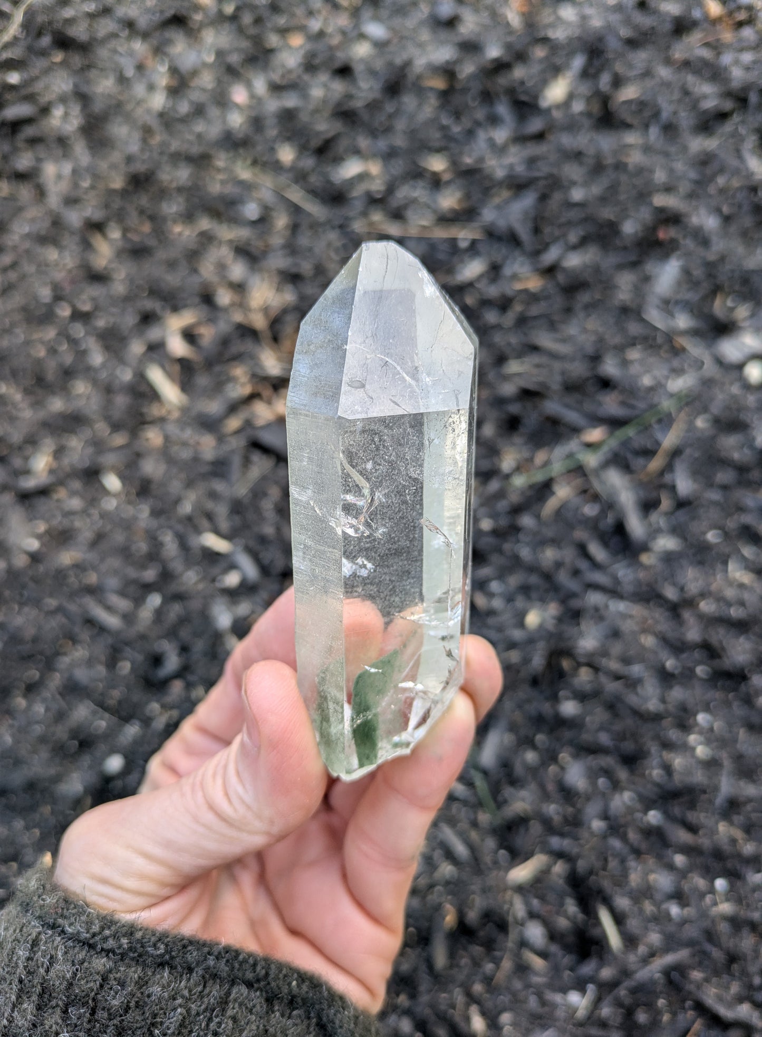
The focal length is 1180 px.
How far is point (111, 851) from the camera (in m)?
0.47
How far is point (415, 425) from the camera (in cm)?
44.1
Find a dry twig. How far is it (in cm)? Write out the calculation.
Location: (599, 449)
Edges: (517, 487), (686, 397)
Apparent size = sqrt((686 - 517)**2 + (487 - 397)**2) = 191 px
Actual size ~ 11.0 cm
Distance = focal length * actual size / apparent size = 1180 * 11.0 / 191 = 68.0 cm
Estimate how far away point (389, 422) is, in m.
0.44
